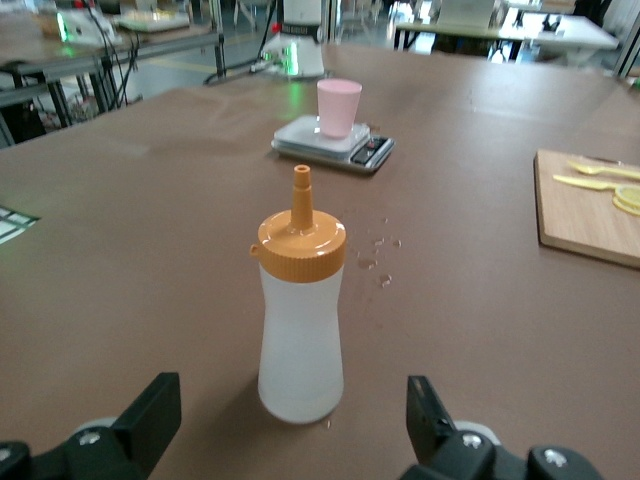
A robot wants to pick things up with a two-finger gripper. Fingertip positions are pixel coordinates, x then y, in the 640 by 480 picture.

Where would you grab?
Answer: [[251, 210], [357, 231]]

